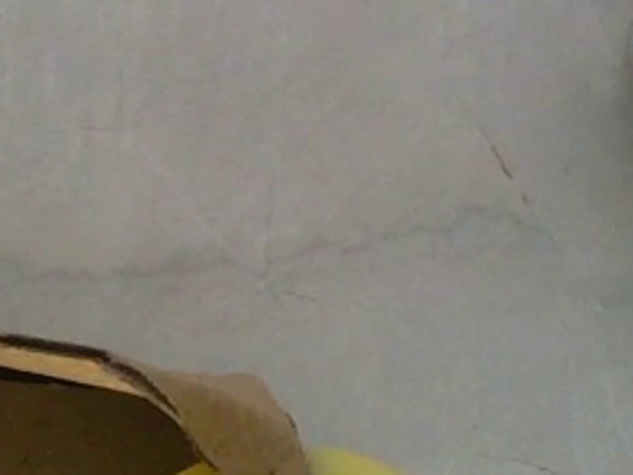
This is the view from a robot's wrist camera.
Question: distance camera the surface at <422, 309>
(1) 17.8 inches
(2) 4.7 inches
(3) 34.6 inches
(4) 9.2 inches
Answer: 4

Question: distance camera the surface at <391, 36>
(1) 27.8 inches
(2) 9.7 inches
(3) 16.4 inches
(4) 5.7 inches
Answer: 2

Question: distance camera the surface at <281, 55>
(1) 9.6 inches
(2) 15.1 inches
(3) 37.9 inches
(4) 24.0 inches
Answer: 1

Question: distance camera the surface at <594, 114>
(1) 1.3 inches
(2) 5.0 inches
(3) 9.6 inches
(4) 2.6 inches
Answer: 3

